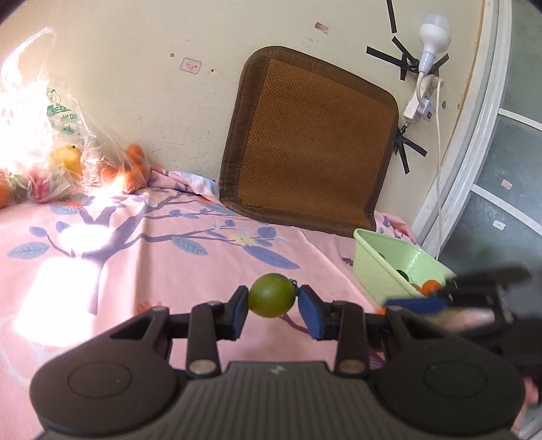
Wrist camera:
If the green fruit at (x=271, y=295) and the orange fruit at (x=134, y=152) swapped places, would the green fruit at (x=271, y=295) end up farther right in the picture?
no
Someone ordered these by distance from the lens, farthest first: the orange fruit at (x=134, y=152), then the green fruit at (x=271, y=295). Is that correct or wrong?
correct
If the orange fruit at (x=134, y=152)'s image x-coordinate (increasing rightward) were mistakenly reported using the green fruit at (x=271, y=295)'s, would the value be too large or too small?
too large
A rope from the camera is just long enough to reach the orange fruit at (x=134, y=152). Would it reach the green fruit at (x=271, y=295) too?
yes
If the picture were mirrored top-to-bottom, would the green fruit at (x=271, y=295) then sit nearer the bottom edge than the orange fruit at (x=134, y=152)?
no
